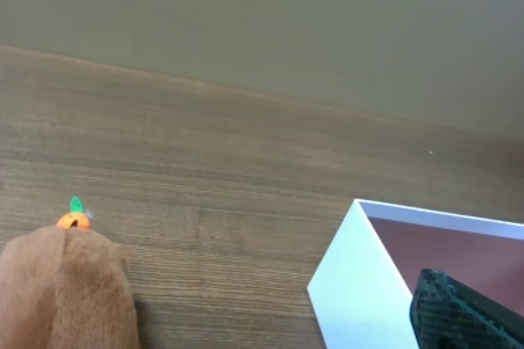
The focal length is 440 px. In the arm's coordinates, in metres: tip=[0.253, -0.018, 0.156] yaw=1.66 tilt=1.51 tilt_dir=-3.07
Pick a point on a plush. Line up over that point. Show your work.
Plush: pixel (65, 336)
Spot straight below the gripper: below the image
Gap right in the image ≈ -0.035 m
Gap up in the image ≈ 0.049 m
Image right, in the arm's axes = (cos(yaw), sin(yaw)) = (cos(1.66), sin(1.66)) = (-0.089, 0.996)
Image up, in the arm's axes = (-sin(yaw), cos(yaw)) = (-0.996, -0.089)
Move = gap right × image right + gap up × image up = -0.035 × (-0.089, 0.996) + 0.049 × (-0.996, -0.089) = (-0.046, -0.039) m
New position = tip + move = (0.253, -0.018) + (-0.046, -0.039) = (0.207, -0.057) m
Length of the move = √((-0.046)² + (-0.039)²) = 0.060 m
Lined up before moving (within 0.02 m)? 0.060 ≥ 0.02, so no
